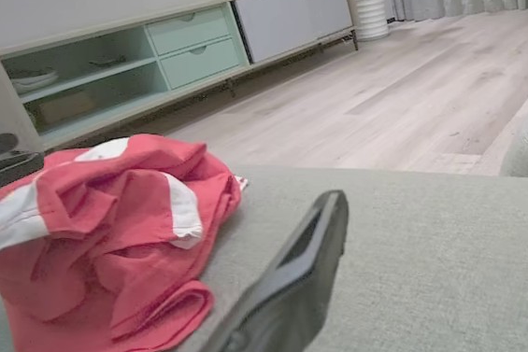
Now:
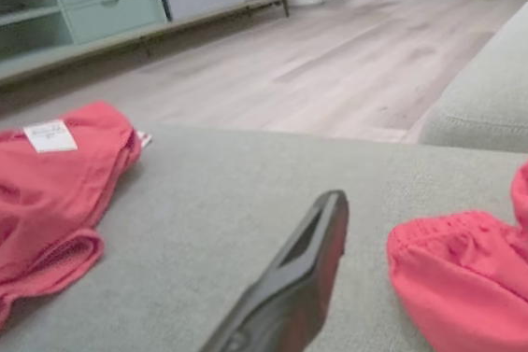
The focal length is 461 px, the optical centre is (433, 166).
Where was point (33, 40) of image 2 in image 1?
[132, 89]
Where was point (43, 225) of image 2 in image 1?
[151, 278]
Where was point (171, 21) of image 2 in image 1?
[252, 62]
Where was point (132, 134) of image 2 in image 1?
[229, 179]
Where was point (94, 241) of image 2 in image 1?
[204, 293]
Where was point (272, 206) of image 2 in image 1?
[372, 252]
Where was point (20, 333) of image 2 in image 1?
out of view
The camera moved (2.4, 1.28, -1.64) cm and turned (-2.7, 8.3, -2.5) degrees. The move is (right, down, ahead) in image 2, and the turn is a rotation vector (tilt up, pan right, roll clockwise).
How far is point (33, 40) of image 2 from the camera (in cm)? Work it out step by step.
Match in image 1: (132, 89)
Lens distortion: too large to triangulate
Depth by eye: about 182.1 cm
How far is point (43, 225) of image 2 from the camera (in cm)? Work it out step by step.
Match in image 1: (151, 278)
Lens distortion: too large to triangulate
Depth by eye: about 27.1 cm
